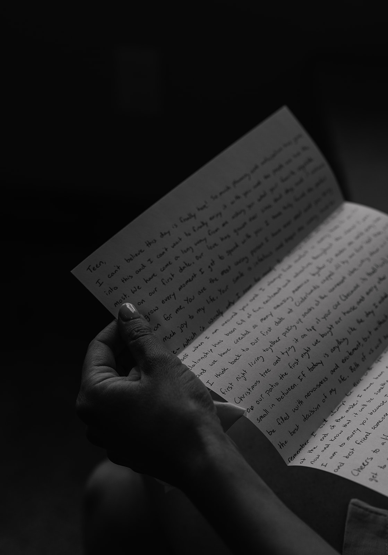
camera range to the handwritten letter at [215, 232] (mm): 533
